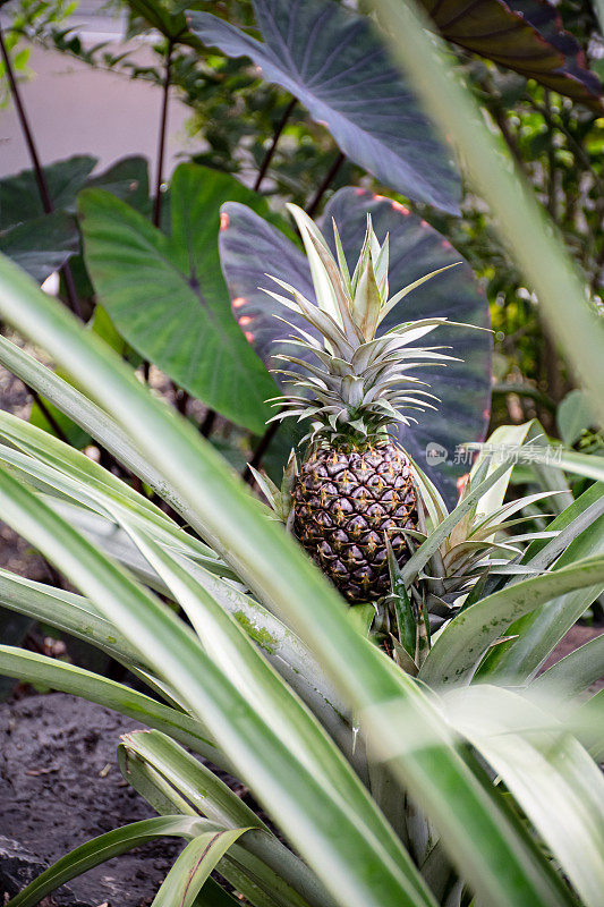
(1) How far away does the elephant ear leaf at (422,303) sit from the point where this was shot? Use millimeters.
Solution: 841mm
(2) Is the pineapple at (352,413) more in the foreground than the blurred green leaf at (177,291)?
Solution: yep
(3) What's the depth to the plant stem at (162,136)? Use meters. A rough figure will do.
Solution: 1.09m
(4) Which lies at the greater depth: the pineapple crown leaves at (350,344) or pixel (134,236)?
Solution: pixel (134,236)
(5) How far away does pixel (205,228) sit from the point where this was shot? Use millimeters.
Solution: 1031mm
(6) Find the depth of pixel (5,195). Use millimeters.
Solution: 1266mm
